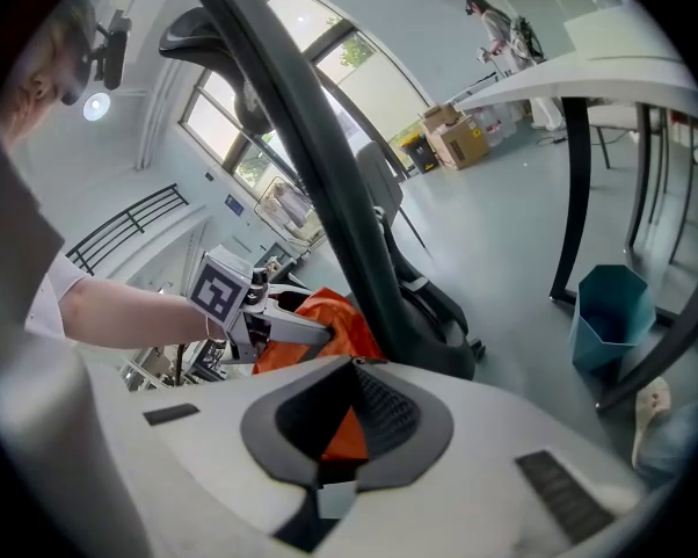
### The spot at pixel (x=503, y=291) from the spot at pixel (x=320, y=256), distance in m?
2.6 m

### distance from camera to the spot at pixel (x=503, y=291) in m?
0.7 m

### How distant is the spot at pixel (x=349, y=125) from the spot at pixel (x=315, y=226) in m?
2.0 m

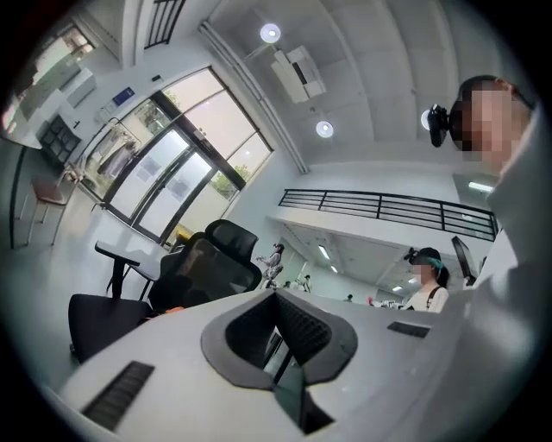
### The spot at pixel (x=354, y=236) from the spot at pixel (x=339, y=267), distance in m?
3.8 m

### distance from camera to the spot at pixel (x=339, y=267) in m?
5.6 m

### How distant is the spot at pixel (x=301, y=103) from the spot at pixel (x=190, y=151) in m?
3.8 m

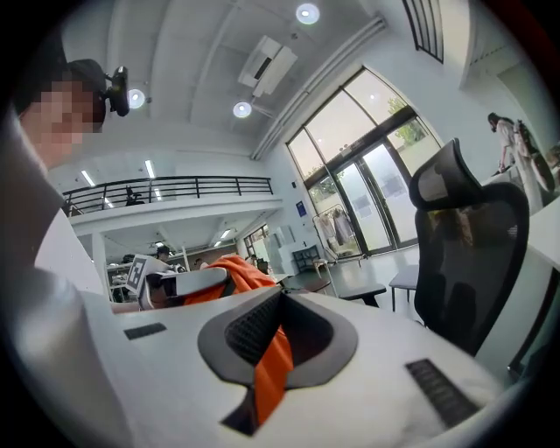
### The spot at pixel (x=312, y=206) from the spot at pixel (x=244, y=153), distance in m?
3.3 m

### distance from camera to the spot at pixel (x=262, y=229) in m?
6.3 m

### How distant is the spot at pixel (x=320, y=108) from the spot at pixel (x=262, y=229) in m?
5.3 m

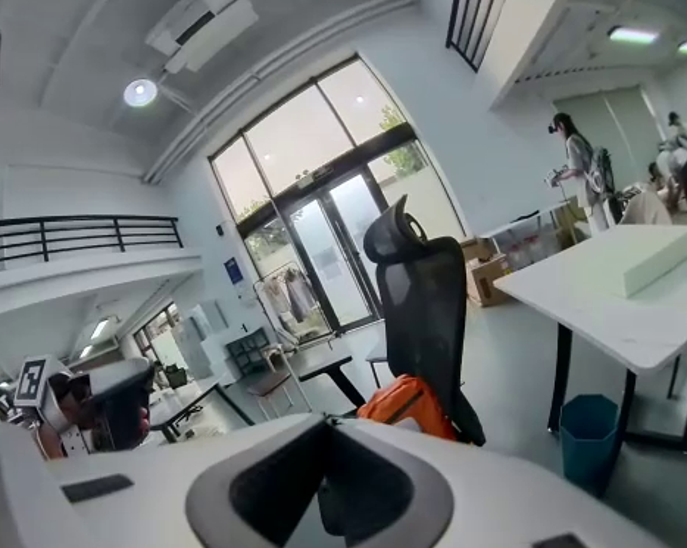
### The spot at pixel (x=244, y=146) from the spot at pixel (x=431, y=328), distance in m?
4.7 m

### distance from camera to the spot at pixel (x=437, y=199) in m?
3.2 m

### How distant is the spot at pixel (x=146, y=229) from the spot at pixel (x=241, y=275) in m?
2.1 m

